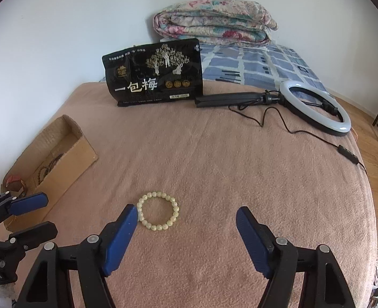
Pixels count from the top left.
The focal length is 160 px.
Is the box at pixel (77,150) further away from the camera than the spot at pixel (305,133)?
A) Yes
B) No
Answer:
B
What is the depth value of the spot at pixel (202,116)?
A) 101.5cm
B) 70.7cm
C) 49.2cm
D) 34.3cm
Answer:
D
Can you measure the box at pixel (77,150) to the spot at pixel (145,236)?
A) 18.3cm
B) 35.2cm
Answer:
A
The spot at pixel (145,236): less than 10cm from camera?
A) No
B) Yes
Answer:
A
